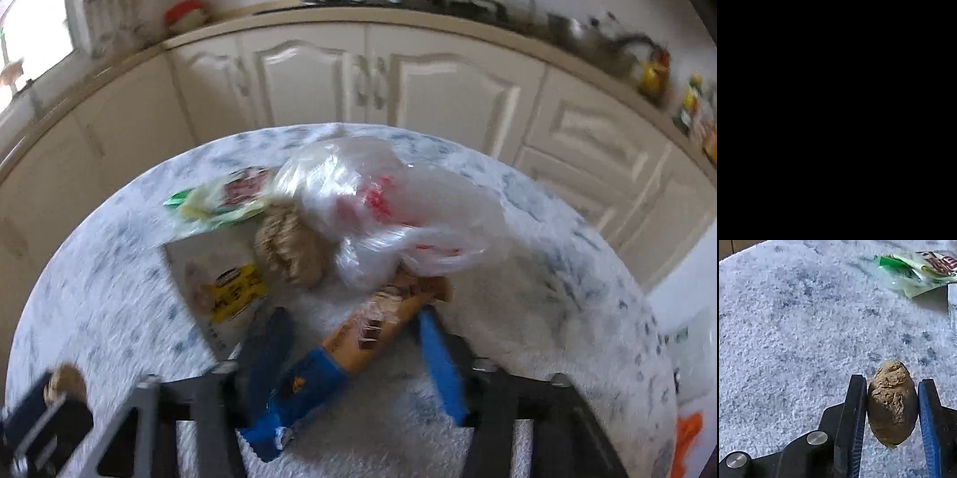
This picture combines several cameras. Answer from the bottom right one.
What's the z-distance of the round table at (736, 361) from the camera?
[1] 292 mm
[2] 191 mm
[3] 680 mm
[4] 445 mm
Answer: 2
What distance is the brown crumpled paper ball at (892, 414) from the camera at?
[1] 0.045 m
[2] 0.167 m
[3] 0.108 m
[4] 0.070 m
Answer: 3
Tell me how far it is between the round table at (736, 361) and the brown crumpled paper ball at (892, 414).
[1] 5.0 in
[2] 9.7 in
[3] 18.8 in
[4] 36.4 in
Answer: 1
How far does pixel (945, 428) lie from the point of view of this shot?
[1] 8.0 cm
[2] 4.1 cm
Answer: 1
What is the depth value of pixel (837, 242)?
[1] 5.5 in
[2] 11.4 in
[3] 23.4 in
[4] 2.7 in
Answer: 2
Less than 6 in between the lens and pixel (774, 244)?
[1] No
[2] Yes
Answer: 1
